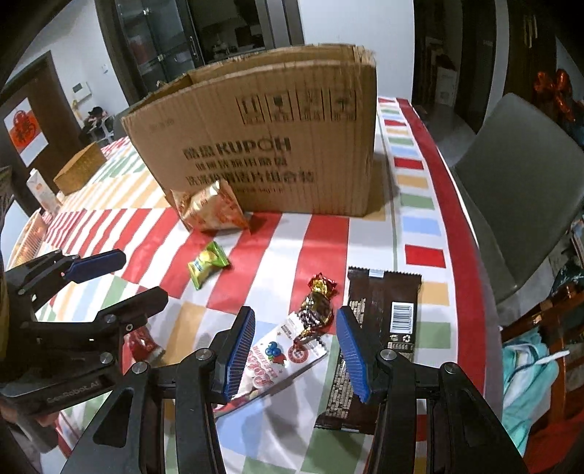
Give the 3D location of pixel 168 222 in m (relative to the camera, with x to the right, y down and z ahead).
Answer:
(-0.165, -0.037, 0.259)

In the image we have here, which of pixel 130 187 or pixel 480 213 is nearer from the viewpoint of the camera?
pixel 130 187

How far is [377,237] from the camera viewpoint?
0.665 feet

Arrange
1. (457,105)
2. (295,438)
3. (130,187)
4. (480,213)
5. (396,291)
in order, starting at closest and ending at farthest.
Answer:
1. (295,438)
2. (396,291)
3. (130,187)
4. (480,213)
5. (457,105)

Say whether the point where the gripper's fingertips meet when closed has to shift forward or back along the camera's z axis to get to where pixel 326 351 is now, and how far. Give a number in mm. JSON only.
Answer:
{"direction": "forward", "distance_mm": 20}

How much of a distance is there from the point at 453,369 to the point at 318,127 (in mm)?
160

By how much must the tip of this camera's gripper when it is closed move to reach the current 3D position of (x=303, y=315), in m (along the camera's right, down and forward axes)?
(0.004, 0.009, 0.025)

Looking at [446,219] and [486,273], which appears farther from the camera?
[446,219]

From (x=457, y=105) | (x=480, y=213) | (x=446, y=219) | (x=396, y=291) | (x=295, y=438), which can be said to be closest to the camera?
(x=295, y=438)

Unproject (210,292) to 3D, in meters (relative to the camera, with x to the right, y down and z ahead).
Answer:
(-0.078, 0.038, 0.194)

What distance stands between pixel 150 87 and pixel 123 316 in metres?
2.12

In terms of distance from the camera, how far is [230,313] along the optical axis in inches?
7.07

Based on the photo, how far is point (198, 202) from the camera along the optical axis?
0.615ft

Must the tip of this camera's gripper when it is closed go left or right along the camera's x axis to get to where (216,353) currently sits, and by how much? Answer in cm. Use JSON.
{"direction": "left", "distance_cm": 3.3}

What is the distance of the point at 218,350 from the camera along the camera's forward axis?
0.273ft

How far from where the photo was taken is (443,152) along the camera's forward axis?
147.6 centimetres

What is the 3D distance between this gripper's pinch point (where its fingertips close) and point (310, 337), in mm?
35

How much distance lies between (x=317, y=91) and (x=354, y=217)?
0.13 metres

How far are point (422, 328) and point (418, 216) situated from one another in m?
0.12

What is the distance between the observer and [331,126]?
13.7cm

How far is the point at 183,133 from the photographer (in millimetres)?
158

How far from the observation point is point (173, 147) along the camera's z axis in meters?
0.17

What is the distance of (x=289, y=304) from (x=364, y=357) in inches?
4.17

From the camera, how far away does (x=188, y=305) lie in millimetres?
188

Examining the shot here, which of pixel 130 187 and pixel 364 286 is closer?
pixel 364 286

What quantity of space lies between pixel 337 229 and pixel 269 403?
0.535 feet

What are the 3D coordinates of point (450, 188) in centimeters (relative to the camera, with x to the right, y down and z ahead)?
(19.6, -7.9, 22.7)
